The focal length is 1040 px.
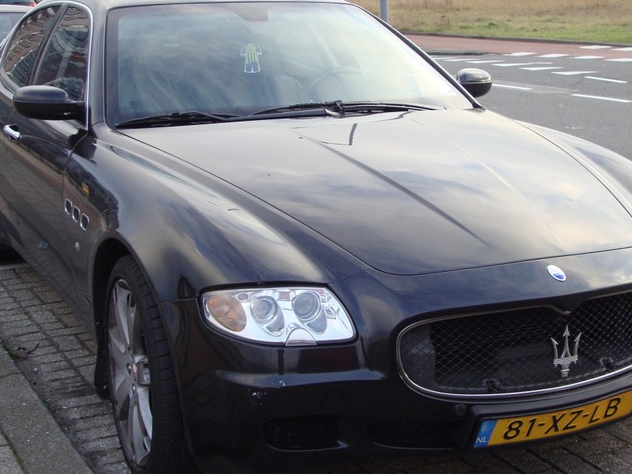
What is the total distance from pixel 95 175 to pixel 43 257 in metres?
0.96

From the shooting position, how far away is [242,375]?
2.84 metres

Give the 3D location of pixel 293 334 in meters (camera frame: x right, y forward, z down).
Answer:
(-0.06, 2.83, 0.26)

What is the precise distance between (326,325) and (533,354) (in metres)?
0.60

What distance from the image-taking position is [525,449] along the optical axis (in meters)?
3.35

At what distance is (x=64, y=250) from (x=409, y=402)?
6.25ft

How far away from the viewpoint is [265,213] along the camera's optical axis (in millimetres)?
3181

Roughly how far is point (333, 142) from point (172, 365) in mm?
1158

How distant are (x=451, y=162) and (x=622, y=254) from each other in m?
0.77

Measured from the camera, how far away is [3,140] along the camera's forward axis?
524 cm

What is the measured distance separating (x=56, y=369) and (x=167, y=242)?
5.46 feet

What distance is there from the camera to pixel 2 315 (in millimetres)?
5373

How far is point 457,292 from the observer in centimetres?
286

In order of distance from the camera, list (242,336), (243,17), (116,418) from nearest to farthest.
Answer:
(242,336) < (116,418) < (243,17)

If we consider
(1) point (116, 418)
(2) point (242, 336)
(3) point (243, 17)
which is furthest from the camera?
(3) point (243, 17)

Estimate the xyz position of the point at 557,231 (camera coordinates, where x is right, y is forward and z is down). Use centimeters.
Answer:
(74, 318, -2)

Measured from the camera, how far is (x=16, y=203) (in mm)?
5099

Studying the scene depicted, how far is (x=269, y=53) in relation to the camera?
14.6 feet

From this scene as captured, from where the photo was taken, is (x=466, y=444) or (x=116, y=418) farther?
(x=116, y=418)

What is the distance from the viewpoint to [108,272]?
12.2 feet

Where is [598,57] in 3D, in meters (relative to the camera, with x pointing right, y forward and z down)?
(5.93, 21.73, -3.76)

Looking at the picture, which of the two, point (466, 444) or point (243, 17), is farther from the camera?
point (243, 17)

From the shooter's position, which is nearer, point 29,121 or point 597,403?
point 597,403
